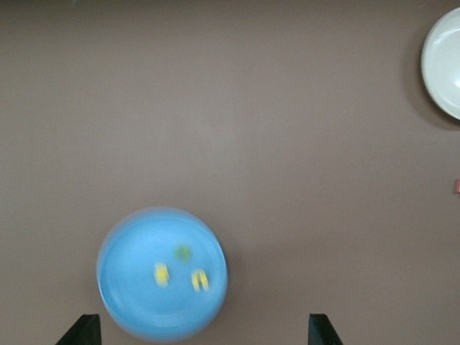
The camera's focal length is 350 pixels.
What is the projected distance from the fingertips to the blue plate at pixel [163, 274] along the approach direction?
39.2 centimeters along the approach axis.
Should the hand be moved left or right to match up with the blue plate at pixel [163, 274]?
Going by the photo, left.
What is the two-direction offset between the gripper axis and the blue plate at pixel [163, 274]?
Go 9.5 centimeters left and 11.1 centimeters down.
